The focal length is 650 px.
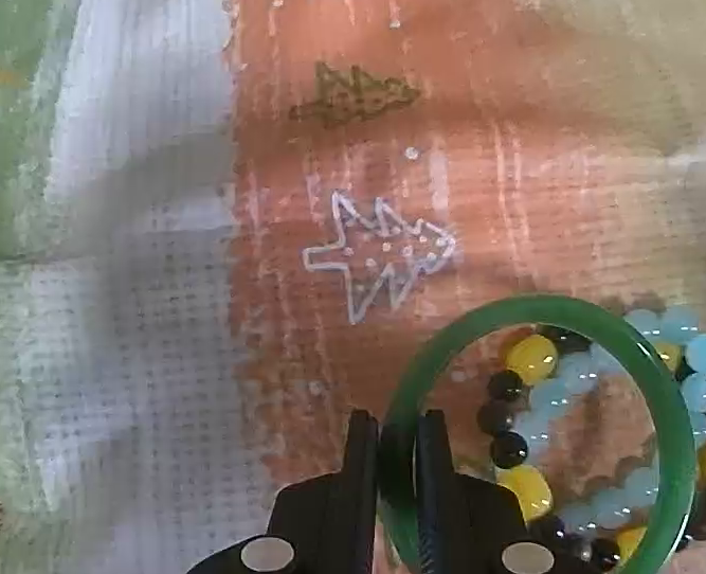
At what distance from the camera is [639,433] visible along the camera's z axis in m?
0.172

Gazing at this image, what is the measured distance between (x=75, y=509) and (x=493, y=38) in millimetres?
207

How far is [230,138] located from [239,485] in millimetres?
111

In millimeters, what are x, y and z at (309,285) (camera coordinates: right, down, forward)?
(-12, 0, 184)

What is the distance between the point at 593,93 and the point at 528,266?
0.067m

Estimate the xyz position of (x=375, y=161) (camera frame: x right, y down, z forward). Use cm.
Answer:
(0.6, -3.7, 19.0)

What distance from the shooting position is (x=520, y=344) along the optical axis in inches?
6.98

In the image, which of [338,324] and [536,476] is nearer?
[536,476]

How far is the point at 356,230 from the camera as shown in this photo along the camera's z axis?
18.7 cm

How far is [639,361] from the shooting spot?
0.442 ft

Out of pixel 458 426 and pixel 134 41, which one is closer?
pixel 458 426

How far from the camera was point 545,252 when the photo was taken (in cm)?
19.0

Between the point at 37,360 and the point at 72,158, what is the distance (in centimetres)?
7.2

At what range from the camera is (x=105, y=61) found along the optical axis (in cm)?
22.1

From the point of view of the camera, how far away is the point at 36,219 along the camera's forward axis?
0.639ft

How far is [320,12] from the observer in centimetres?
22.7

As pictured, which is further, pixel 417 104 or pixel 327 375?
pixel 417 104

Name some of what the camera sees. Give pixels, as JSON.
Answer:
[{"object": "green bangle", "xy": [681, 424]}]
